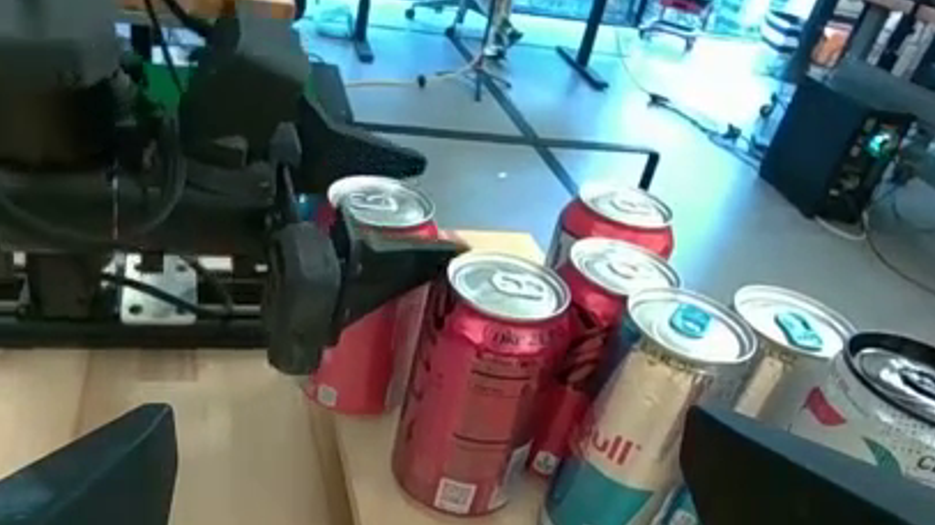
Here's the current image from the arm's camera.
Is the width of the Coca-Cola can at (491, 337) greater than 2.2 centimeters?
yes
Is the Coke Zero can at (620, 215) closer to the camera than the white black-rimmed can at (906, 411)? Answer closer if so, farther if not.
farther
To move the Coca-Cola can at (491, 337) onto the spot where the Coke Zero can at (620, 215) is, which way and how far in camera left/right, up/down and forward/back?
right: 8.5 centimeters, then up: 6.3 centimeters, then forward: 9.6 centimeters
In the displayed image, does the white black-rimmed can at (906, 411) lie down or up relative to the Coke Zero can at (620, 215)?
down
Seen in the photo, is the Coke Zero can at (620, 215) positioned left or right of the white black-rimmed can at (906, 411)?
left
